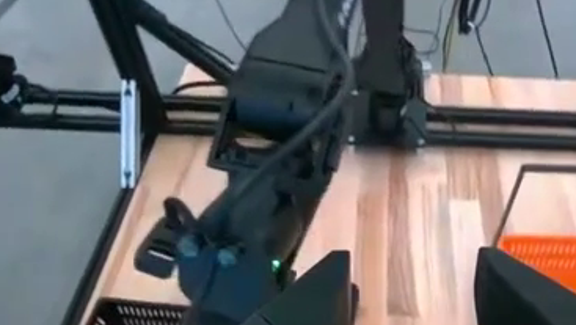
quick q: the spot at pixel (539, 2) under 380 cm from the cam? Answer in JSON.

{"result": true}

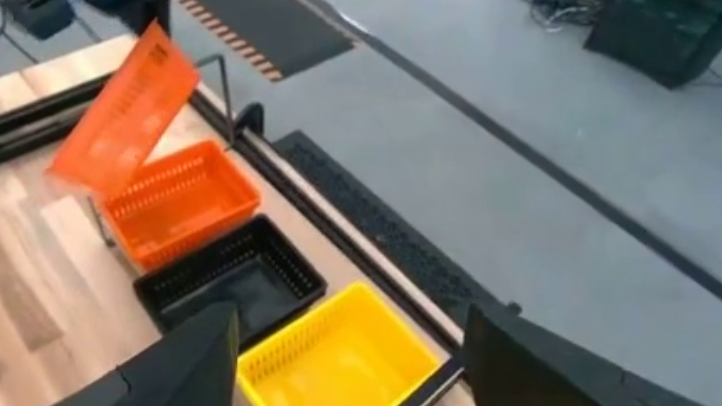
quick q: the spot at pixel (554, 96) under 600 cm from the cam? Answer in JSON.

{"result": true}

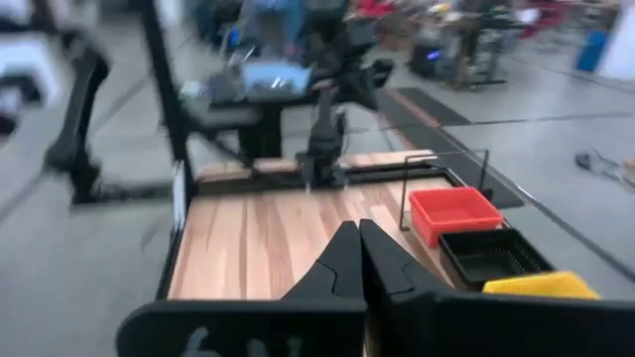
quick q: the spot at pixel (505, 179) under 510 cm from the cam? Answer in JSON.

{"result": true}

